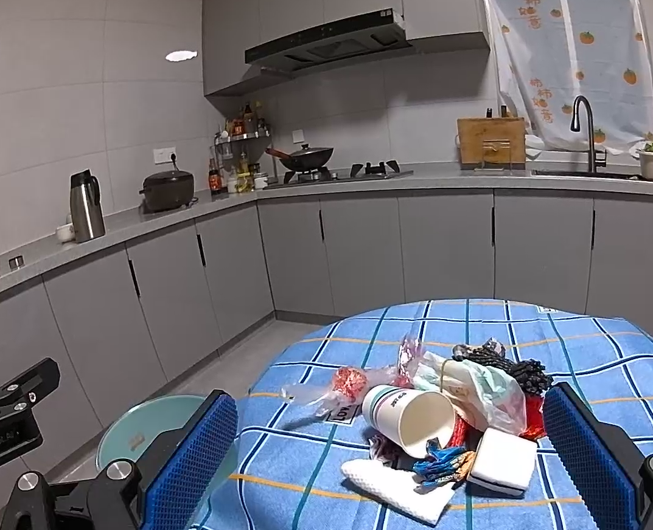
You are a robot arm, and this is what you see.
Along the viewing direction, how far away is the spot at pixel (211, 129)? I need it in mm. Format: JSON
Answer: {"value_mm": 2415}
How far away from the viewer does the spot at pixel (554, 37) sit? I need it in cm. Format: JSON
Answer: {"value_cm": 154.6}
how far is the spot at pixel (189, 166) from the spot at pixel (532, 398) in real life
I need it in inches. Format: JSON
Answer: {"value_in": 93.9}
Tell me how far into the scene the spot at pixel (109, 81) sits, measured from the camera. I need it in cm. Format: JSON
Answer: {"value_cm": 167.7}
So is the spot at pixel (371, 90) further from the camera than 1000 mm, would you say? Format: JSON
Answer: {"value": true}
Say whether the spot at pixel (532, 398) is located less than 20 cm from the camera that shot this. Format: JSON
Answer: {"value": false}
